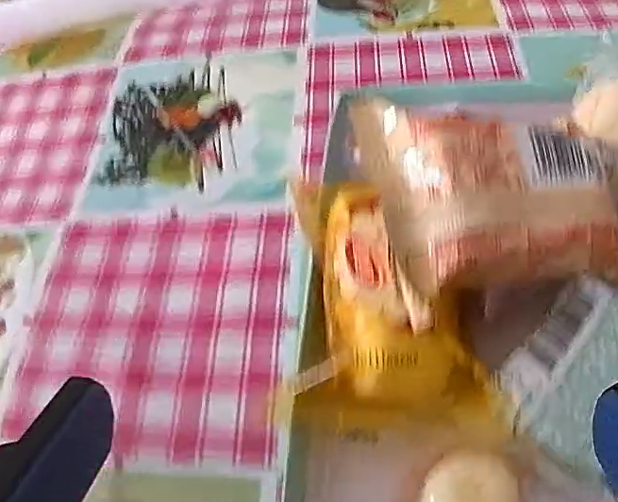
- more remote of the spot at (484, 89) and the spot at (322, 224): spot at (484, 89)
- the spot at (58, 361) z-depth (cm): 23.2
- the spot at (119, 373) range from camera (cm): 22.6
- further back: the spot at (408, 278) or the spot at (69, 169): spot at (69, 169)
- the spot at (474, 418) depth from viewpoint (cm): 17.4
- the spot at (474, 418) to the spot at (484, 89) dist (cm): 15.6
